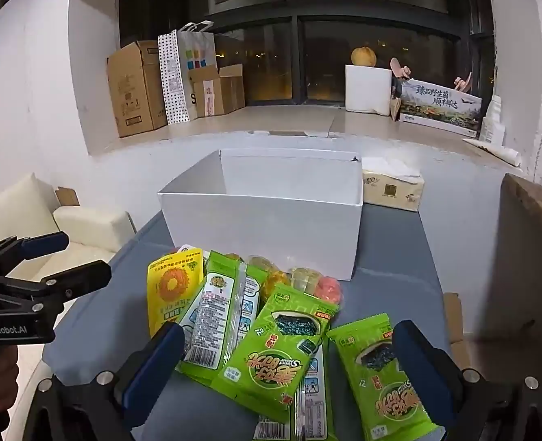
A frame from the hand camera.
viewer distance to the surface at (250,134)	595 millimetres.
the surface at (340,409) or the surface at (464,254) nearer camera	The surface at (340,409).
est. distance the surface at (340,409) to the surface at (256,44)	1242 millimetres.
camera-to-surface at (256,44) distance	933 millimetres.
